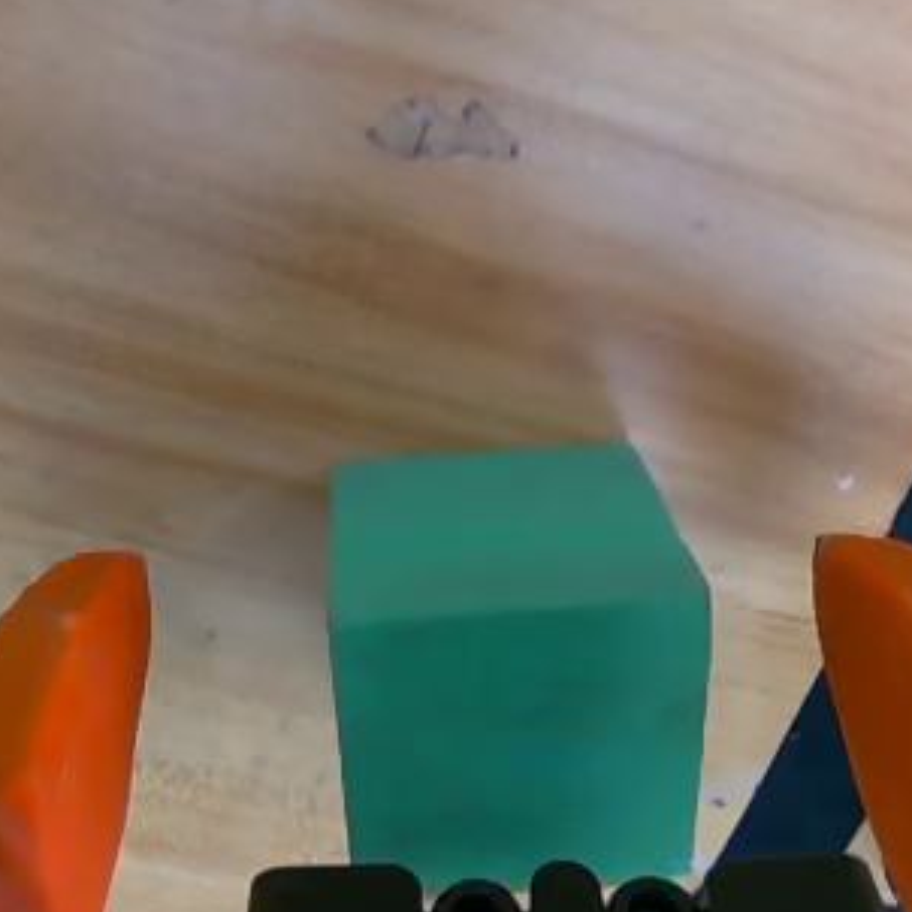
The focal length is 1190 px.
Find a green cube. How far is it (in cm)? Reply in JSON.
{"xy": [517, 617], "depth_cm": 12.2}
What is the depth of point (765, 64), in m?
0.137
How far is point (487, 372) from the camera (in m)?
0.153
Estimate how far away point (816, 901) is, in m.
0.077
